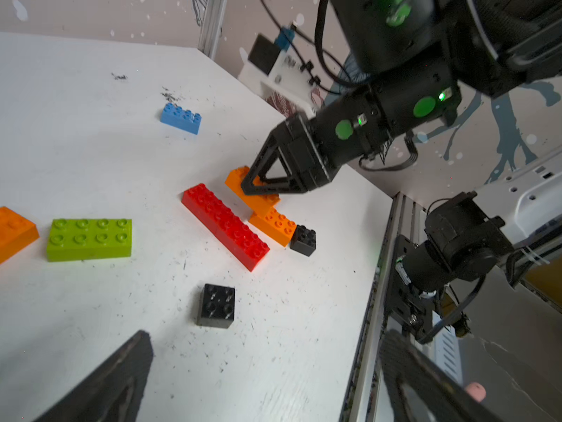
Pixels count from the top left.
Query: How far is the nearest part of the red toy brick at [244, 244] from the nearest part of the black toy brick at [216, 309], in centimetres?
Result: 4.6
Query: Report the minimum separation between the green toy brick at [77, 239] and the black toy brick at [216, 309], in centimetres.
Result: 7.8
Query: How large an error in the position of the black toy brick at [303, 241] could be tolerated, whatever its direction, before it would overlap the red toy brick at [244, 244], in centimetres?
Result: 5.4
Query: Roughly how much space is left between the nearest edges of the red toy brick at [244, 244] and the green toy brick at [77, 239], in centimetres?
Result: 7.5
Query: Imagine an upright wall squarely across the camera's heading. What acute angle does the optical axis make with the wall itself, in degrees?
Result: 52
